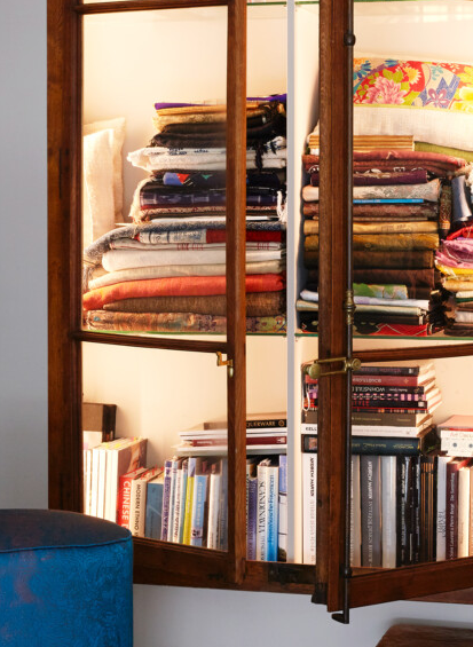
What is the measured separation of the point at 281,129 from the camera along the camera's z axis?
3.45 metres

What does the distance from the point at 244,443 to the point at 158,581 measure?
0.51m

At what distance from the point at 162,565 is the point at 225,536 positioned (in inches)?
8.6

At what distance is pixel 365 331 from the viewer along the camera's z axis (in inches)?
128

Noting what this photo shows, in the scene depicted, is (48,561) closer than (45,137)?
Yes

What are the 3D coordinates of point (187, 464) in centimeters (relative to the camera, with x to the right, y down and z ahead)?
(-13, 38, 341)

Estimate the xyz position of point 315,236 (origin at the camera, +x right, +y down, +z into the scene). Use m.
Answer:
(0.22, -0.24, 3.42)

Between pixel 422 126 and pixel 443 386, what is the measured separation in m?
0.69

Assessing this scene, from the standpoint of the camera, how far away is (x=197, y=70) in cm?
328

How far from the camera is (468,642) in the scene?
3375 mm

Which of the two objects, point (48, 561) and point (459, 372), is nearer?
point (48, 561)

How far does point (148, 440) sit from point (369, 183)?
95 centimetres

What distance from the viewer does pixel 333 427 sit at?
10.1 ft

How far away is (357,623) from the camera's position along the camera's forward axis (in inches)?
142

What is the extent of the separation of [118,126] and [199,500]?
1049mm

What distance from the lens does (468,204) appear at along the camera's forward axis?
3312 millimetres

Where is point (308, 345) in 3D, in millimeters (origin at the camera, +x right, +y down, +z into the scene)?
(200, 59, 3497)

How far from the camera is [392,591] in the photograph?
325 centimetres

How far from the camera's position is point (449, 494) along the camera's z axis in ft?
11.1

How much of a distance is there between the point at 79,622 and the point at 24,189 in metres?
1.36
